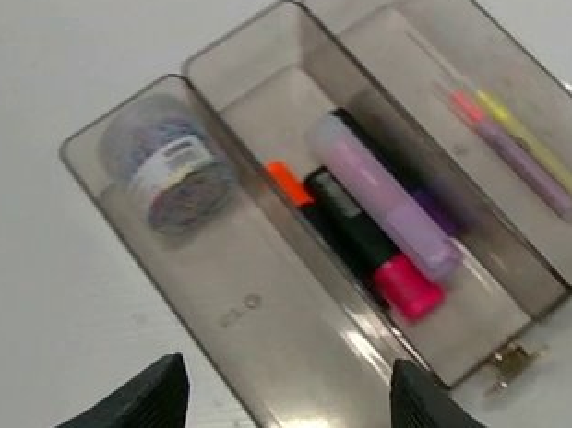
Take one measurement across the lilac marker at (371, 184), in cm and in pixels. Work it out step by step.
Physical size ~ 11.7 cm
Opposite edges: (316, 124), (452, 272)
Size in the image = sqrt((452 - 316)**2 + (272 - 124)**2) = 201 px
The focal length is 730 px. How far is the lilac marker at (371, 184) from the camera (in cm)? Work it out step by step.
Distance from the camera = focal length * physical size / size in the image = 730 * 11.7 / 201 = 42.5 cm
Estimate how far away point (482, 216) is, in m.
0.38
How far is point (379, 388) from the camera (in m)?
0.40
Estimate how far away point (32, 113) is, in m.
0.45
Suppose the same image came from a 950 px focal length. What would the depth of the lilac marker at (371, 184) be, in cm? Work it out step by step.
Distance from the camera = focal length * physical size / size in the image = 950 * 11.7 / 201 = 55.3 cm
